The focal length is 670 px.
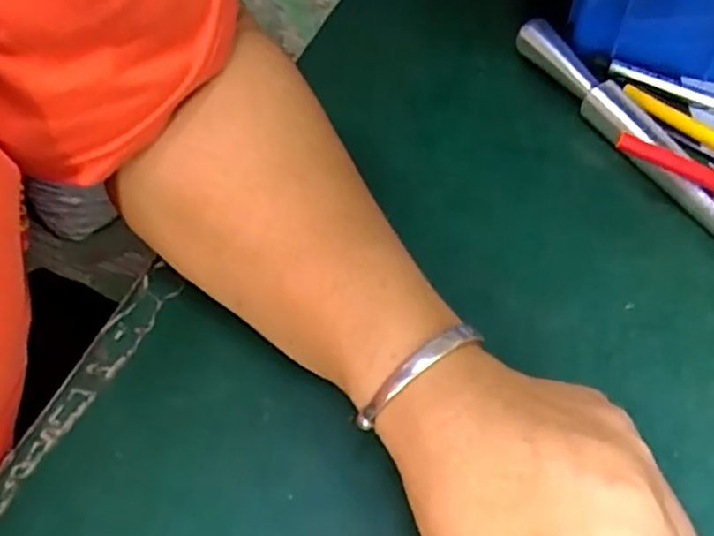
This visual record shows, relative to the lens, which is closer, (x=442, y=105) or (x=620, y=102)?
(x=620, y=102)

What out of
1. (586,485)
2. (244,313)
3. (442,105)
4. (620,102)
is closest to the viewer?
(586,485)

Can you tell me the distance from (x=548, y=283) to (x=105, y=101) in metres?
0.190

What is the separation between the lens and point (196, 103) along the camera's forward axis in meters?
0.264

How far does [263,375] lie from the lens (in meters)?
0.280

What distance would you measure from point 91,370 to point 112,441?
0.105 ft

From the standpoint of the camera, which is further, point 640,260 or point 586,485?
point 640,260

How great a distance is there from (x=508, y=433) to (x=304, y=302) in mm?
84

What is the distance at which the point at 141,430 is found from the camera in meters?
0.271

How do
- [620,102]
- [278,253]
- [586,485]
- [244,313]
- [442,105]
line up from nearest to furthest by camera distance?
[586,485] < [278,253] < [244,313] < [620,102] < [442,105]

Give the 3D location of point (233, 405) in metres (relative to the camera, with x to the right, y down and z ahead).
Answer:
(-0.047, 0.054, 0.274)

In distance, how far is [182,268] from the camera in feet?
0.931

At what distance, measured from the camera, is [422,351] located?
21.8 centimetres

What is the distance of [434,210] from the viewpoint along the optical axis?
319 mm

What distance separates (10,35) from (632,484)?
0.701ft

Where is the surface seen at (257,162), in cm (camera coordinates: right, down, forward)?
(-3.6, -3.9, 25.5)

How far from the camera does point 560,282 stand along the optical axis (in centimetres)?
29.6

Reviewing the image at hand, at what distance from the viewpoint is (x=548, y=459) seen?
19.2 centimetres

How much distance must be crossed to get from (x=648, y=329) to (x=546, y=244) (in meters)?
0.061

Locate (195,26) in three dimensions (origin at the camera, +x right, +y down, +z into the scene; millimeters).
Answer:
(-57, -87, 247)

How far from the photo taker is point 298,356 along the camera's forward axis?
256mm

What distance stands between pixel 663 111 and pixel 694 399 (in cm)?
17.2

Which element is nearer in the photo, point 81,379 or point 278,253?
point 278,253
